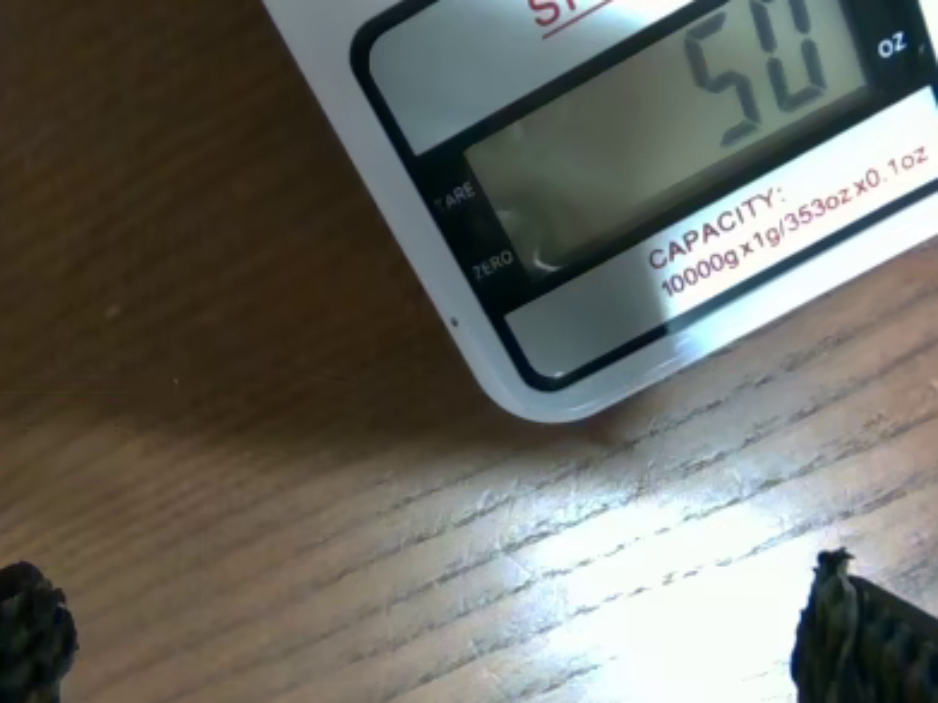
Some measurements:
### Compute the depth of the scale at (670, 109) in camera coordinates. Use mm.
102 mm.

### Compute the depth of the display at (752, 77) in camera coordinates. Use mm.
102 mm.

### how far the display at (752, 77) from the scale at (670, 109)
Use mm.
11 mm.

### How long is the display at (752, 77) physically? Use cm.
5.1 cm.

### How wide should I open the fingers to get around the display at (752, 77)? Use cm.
2.0 cm.

